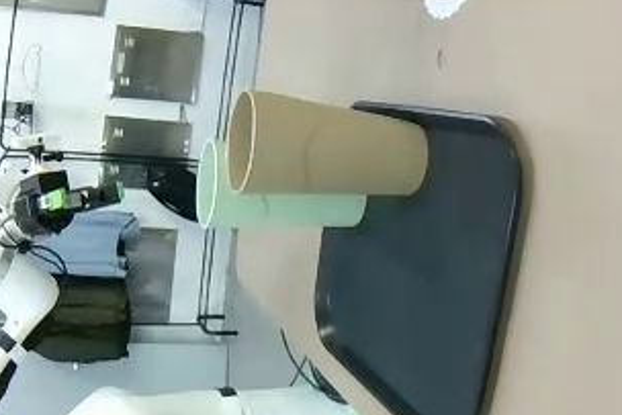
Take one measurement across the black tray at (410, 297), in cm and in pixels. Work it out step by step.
True span ≈ 26.3 cm
Edge pixels: (387, 408), (446, 113)
Span in the image = √((446 − 387)² + (408 − 113)²) = 301 px
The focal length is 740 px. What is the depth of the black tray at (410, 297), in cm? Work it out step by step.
Depth = focal length × true span ÷ span in the image = 740 × 26.3 ÷ 301 = 64.7 cm
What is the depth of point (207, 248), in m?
4.50
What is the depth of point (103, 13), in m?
3.84
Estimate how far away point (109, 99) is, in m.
3.99
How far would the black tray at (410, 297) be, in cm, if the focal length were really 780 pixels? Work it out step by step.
Depth = focal length × true span ÷ span in the image = 780 × 26.3 ÷ 301 = 68.2 cm
